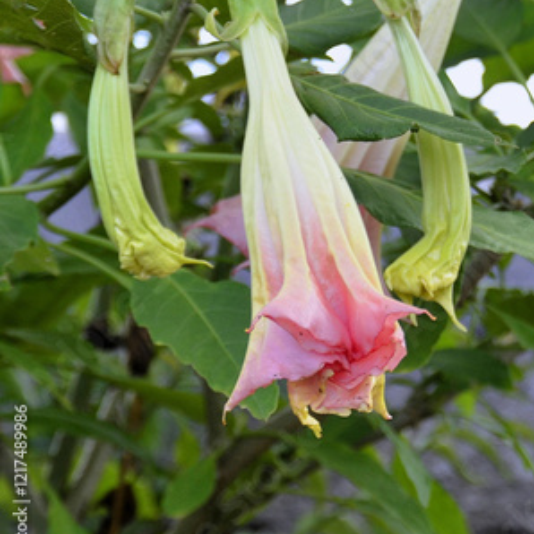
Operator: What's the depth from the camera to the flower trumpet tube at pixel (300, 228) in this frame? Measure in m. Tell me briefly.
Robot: The flower trumpet tube at pixel (300, 228) sits about 0.682m away.
